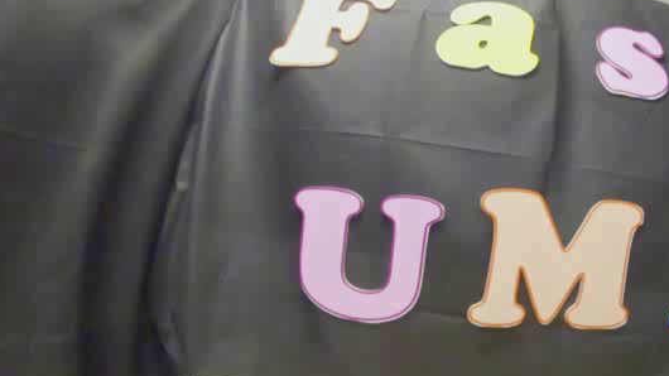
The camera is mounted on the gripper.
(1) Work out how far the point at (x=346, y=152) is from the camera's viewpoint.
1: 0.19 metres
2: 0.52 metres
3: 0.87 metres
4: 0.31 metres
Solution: 3
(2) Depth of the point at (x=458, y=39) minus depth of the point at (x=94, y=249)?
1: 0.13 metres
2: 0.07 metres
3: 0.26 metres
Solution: 1
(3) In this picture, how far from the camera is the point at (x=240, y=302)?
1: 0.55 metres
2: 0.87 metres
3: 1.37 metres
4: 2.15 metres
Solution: 2
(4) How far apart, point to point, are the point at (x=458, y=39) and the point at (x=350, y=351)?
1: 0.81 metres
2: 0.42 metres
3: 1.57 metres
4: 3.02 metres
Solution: 1
